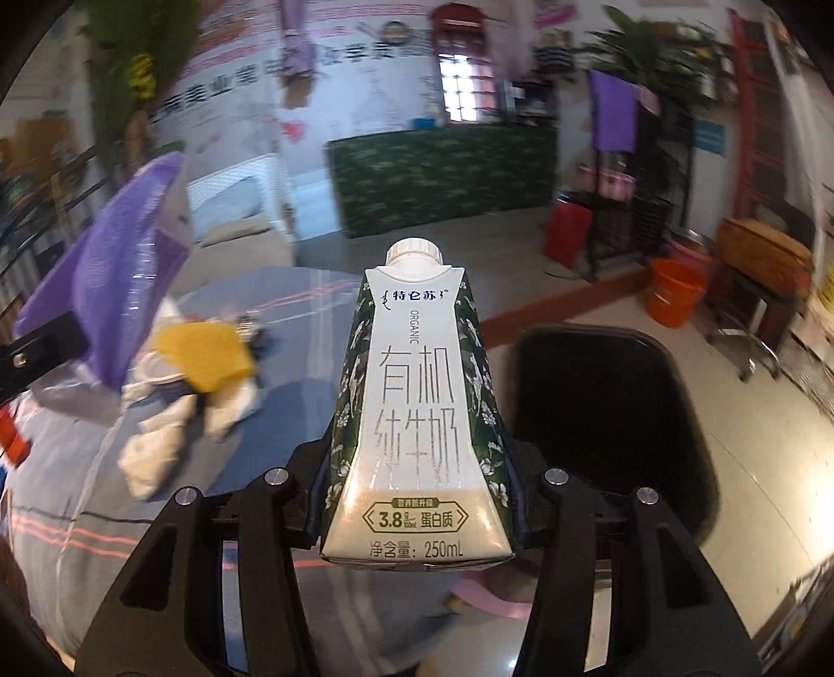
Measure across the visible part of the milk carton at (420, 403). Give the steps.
True size ≈ 4.6 cm
Opposite edges: (336, 403), (495, 403)
Size in the image = 495 - 336 = 159 px
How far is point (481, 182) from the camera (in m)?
2.252
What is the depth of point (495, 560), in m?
0.061
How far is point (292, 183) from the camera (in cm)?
224.7
